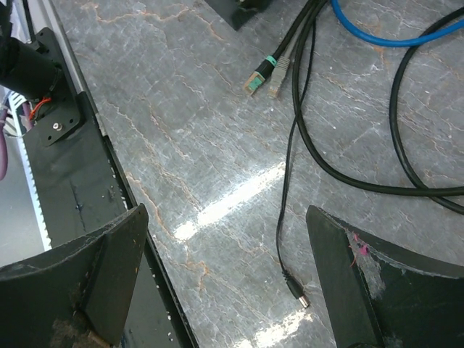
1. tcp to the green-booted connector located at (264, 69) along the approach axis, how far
Looking down the gripper's axis, the fingertips are behind the green-booted connector located at (264, 69) by 190 millimetres.
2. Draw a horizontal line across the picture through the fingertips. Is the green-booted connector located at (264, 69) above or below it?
In the picture, the green-booted connector located at (264, 69) is above the fingertips.
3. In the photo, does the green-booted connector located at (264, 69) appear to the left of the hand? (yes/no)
No.
